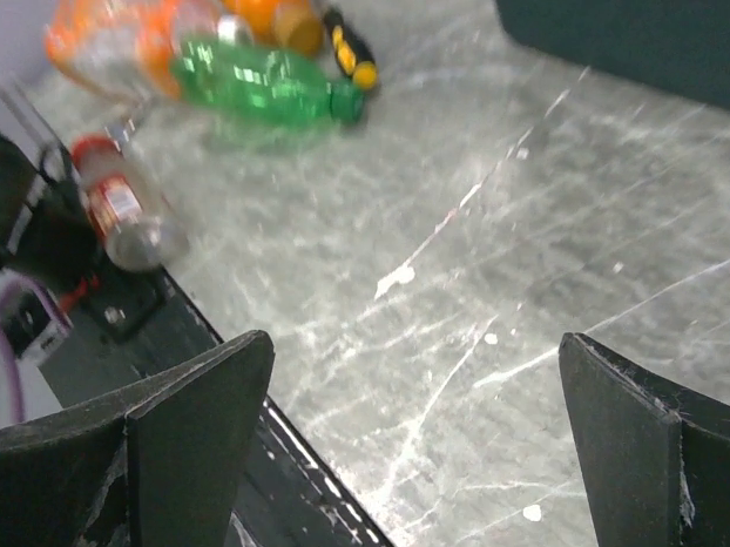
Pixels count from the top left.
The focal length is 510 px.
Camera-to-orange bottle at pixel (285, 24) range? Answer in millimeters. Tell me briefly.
440 mm from the camera.
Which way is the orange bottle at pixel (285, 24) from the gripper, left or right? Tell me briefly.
From what I can see, left.
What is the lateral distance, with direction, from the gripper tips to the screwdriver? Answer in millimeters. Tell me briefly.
My estimate is 65 mm left.
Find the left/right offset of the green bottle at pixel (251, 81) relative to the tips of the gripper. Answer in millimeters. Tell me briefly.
Close to 147 mm left.
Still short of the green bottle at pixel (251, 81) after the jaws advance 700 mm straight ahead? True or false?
false
